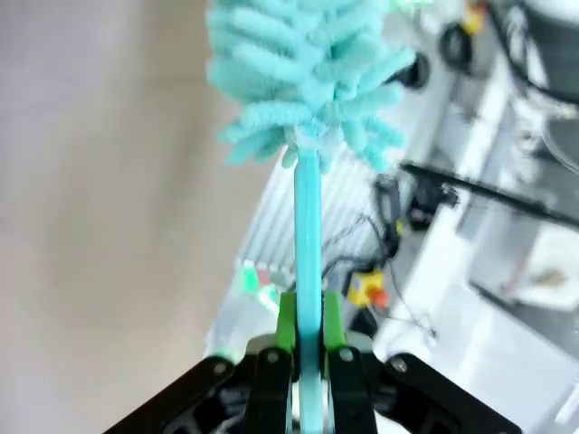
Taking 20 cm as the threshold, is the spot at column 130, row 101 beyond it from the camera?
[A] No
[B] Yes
B

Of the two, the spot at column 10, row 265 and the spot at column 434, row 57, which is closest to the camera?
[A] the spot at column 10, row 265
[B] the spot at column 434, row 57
A

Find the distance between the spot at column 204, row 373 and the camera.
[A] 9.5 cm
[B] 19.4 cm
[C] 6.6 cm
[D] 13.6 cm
A

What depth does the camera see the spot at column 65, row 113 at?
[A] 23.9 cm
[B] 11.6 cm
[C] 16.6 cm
A

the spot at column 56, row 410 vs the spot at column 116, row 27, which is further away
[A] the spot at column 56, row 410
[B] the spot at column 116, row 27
A

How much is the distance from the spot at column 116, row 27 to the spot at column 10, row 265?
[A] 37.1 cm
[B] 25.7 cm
B

